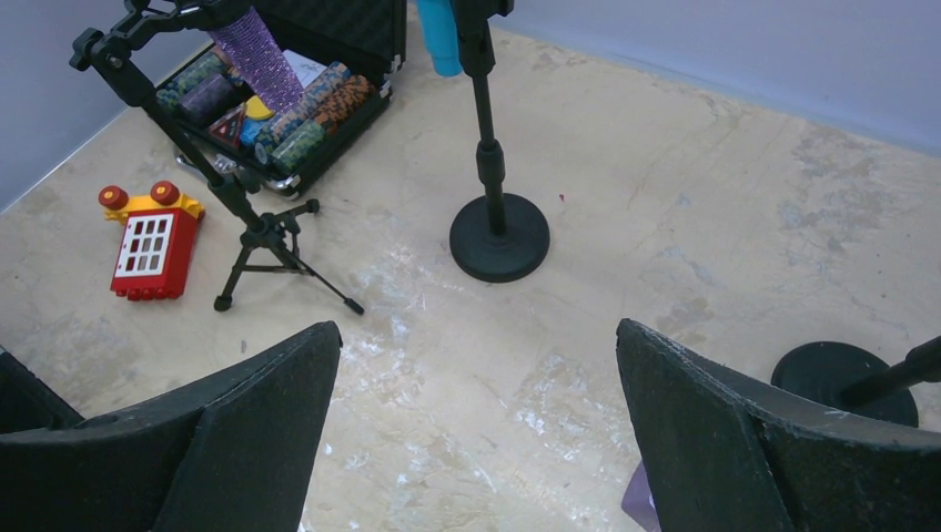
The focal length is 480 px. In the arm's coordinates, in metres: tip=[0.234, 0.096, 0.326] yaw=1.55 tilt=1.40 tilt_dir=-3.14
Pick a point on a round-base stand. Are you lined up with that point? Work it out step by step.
Round-base stand: at (498, 257)
Where the gripper would land, going straight down: (520, 503)
Error right in the image ≈ -0.011 m
Error up in the image ≈ 0.233 m
Image right, in the arm's axes = (cos(yaw), sin(yaw)) = (cos(1.55), sin(1.55)) = (0.021, 1.000)
Image up, in the arm's axes = (-sin(yaw), cos(yaw)) = (-1.000, 0.021)
Move = error right × image right + error up × image up = -0.011 × (0.021, 1.000) + 0.233 × (-1.000, 0.021) = (-0.233, -0.006) m
New position = tip + move = (0.234, 0.096) + (-0.233, -0.006) = (0.001, 0.090) m
Length of the move = √((-0.233)² + (-0.006)²) = 0.233 m
Lined up (within 0.02 m)? 0.233 ≥ 0.02, so no
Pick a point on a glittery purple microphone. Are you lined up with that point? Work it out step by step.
Glittery purple microphone: at (243, 39)
Where the gripper would land, going straight down: (520, 503)
Error right in the image ≈ -0.174 m
Error up in the image ≈ 0.269 m
Image right, in the arm's axes = (cos(yaw), sin(yaw)) = (cos(1.55), sin(1.55)) = (0.021, 1.000)
Image up, in the arm's axes = (-sin(yaw), cos(yaw)) = (-1.000, 0.021)
Move = error right × image right + error up × image up = -0.174 × (0.021, 1.000) + 0.269 × (-1.000, 0.021) = (-0.273, -0.168) m
New position = tip + move = (0.234, 0.096) + (-0.273, -0.168) = (-0.039, -0.072) m
Length of the move = √((-0.273)² + (-0.168)²) = 0.321 m
Lined up (within 0.02 m)? 0.321 ≥ 0.02, so no
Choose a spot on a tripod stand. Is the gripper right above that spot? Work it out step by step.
Tripod stand: at (102, 50)
Where the gripper would land, going straight down: (520, 503)
Error right in the image ≈ -0.223 m
Error up in the image ≈ 0.205 m
Image right, in the arm's axes = (cos(yaw), sin(yaw)) = (cos(1.55), sin(1.55)) = (0.021, 1.000)
Image up, in the arm's axes = (-sin(yaw), cos(yaw)) = (-1.000, 0.021)
Move = error right × image right + error up × image up = -0.223 × (0.021, 1.000) + 0.205 × (-1.000, 0.021) = (-0.210, -0.219) m
New position = tip + move = (0.234, 0.096) + (-0.210, -0.219) = (0.024, -0.123) m
Length of the move = √((-0.210)² + (-0.219)²) = 0.303 m
Lined up (within 0.02 m)? 0.303 ≥ 0.02, so no
